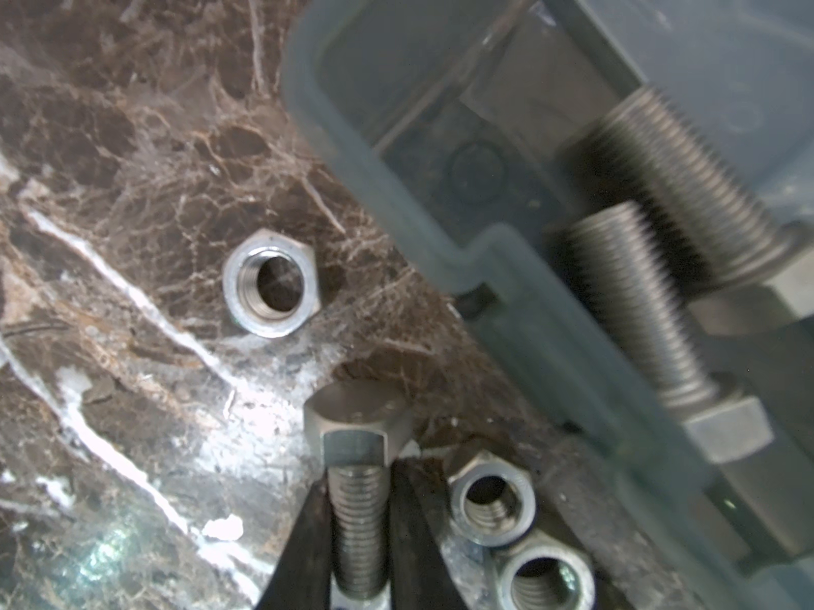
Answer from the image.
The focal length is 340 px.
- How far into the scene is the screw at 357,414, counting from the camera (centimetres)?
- About 7.9 cm.
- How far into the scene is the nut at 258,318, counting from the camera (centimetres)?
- About 8.5 cm.
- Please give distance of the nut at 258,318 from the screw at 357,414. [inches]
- About 1.3 in.
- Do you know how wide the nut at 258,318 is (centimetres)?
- About 2.3 cm.
